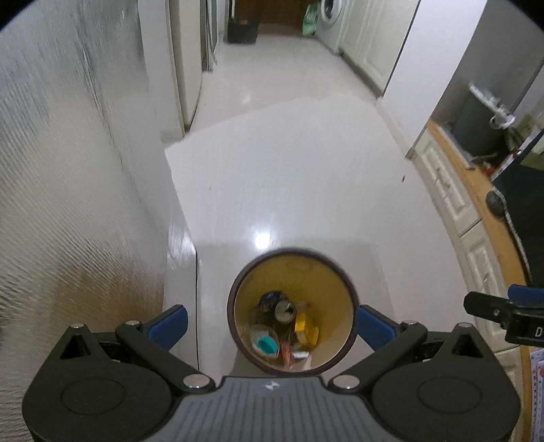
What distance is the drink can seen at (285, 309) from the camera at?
About 60.0 centimetres from the camera.
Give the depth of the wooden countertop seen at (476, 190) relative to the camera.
69.8 centimetres or so.
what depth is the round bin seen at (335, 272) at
It's 49.7 centimetres away.
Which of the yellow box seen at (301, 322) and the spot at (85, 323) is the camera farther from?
Looks like the yellow box seen at (301, 322).
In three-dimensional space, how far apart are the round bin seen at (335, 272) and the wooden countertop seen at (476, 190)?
About 71.3 centimetres.
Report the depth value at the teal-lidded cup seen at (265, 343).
I'd estimate 56.9 centimetres.
